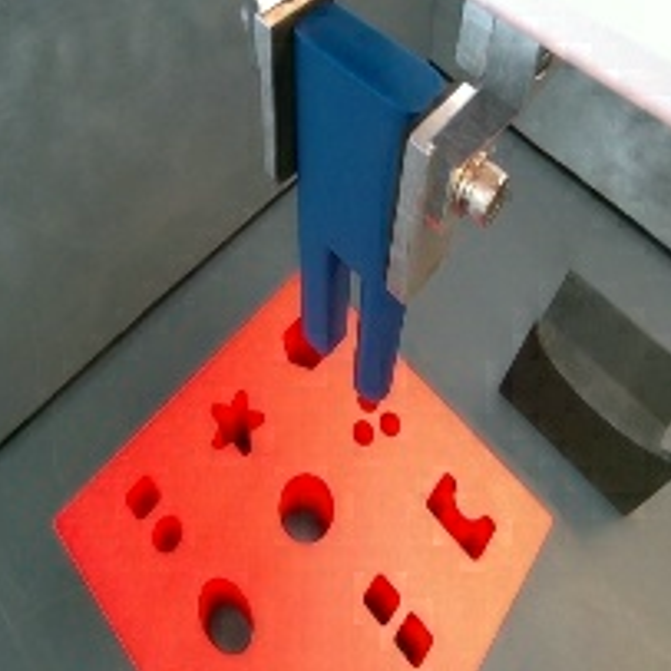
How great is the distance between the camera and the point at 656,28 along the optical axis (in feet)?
0.207

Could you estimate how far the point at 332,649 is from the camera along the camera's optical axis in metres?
0.303

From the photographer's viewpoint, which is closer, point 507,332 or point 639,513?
point 639,513

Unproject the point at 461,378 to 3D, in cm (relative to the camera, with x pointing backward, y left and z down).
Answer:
(-45.0, -10.7, 2.7)

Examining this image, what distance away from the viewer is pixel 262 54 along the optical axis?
5.27 inches

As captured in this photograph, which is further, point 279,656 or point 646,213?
point 646,213

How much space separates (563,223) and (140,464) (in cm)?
44.5

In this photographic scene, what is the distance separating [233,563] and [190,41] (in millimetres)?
325

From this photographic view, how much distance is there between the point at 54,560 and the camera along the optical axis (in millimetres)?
353

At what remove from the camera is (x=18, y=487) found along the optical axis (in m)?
0.372

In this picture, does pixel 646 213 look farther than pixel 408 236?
Yes

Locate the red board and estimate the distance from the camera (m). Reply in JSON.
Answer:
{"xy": [150, 464], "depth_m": 0.338}

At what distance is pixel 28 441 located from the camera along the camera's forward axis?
38.7cm

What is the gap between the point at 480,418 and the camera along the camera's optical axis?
43.5 centimetres

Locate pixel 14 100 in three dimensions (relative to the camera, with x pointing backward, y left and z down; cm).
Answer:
(-36.1, 23.3, -12.8)

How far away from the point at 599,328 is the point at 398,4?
0.332m

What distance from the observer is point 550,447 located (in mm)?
430

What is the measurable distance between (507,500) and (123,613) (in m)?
0.247
